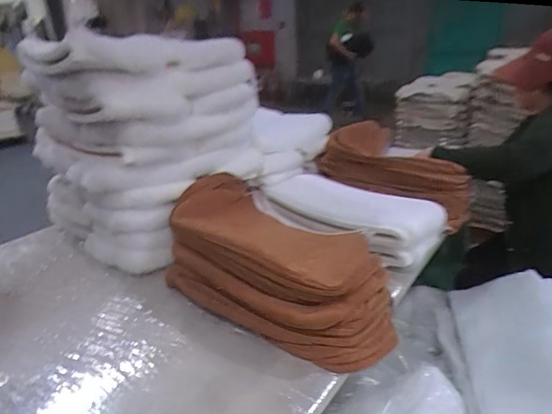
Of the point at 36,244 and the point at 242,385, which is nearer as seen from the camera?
the point at 242,385

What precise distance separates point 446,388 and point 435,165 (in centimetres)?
59.2

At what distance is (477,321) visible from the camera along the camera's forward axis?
4.004 ft

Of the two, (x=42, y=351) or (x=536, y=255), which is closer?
(x=42, y=351)

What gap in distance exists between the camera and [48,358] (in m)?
0.74

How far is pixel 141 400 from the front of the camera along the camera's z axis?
65.3 cm

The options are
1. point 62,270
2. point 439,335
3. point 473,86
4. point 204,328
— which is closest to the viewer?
point 204,328

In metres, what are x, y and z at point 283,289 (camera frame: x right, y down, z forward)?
(0.013, 0.150, 0.740)

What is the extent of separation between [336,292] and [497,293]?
787 millimetres

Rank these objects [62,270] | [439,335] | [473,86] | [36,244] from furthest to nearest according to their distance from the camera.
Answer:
[473,86] > [439,335] > [36,244] > [62,270]

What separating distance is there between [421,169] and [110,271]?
877 millimetres

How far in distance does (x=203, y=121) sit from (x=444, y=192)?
699mm

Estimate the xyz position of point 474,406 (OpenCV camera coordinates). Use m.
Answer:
(0.493, 0.494, 1.019)

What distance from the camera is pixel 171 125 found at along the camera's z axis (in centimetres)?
93.3

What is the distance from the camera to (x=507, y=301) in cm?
121.2

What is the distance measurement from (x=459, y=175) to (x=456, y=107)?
1.32 meters

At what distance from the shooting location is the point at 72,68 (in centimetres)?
79.7

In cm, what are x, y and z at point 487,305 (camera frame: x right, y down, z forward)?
(63.9, 29.8, 123.7)

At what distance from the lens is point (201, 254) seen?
0.86 metres

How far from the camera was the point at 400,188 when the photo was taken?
1.14 m

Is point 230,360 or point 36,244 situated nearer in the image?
point 230,360

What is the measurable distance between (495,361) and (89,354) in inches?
38.99

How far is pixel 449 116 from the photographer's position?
231.6cm
